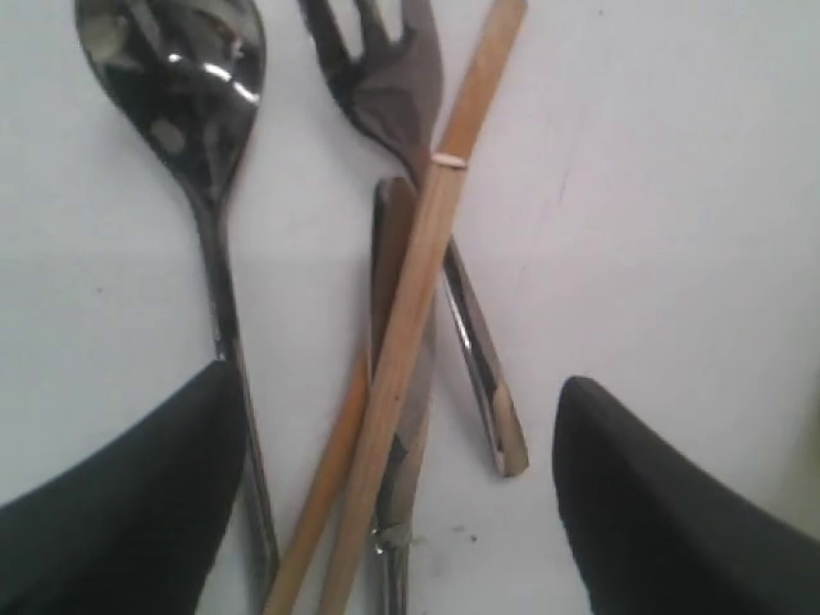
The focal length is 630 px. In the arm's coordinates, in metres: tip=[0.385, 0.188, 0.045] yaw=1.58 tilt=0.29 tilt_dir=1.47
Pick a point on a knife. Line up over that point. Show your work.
Knife: at (393, 244)
Spot straight below the gripper: (364, 363)
Gap right in the image ≈ 0.006 m
Gap up in the image ≈ 0.029 m
Image right, in the arm's axes = (cos(yaw), sin(yaw)) = (cos(1.58), sin(1.58)) = (-0.009, 1.000)
Image up, in the arm's axes = (-sin(yaw), cos(yaw)) = (-1.000, -0.009)
Move = gap right · image right + gap up · image up = 0.006 · (-0.009, 1.000) + 0.029 · (-1.000, -0.009) = (-0.029, 0.006) m
New position = tip + move = (0.385, 0.188) + (-0.029, 0.006) = (0.356, 0.194) m
Length of the move = √((-0.029)² + 0.006²) = 0.030 m
Lined up to begin with (within 0.02 m)? 0.030 ≥ 0.02, so no
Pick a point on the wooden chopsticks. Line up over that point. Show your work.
Wooden chopsticks: at (423, 283)
Spot straight below the gripper: (364, 363)
Gap right in the image ≈ 0.012 m
Gap up in the image ≈ 0.021 m
Image right, in the arm's axes = (cos(yaw), sin(yaw)) = (cos(1.58), sin(1.58)) = (-0.009, 1.000)
Image up, in the arm's axes = (-sin(yaw), cos(yaw)) = (-1.000, -0.009)
Move = gap right · image right + gap up · image up = 0.012 · (-0.009, 1.000) + 0.021 · (-1.000, -0.009) = (-0.021, 0.012) m
New position = tip + move = (0.385, 0.188) + (-0.021, 0.012) = (0.364, 0.200) m
Length of the move = √((-0.021)² + 0.012²) = 0.024 m
Lined up to begin with (within 0.02 m)? 0.024 ≥ 0.02, so no
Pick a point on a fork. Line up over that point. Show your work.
Fork: at (386, 77)
Spot straight below the gripper: (364, 363)
Gap right in the image ≈ 0.006 m
Gap up in the image ≈ 0.064 m
Image right, in the arm's axes = (cos(yaw), sin(yaw)) = (cos(1.58), sin(1.58)) = (-0.009, 1.000)
Image up, in the arm's axes = (-sin(yaw), cos(yaw)) = (-1.000, -0.009)
Move = gap right · image right + gap up · image up = 0.006 · (-0.009, 1.000) + 0.064 · (-1.000, -0.009) = (-0.064, 0.005) m
New position = tip + move = (0.385, 0.188) + (-0.064, 0.005) = (0.321, 0.193) m
Length of the move = √((-0.064)² + 0.005²) = 0.064 m
Lined up to begin with (within 0.02 m)? 0.064 ≥ 0.02, so no
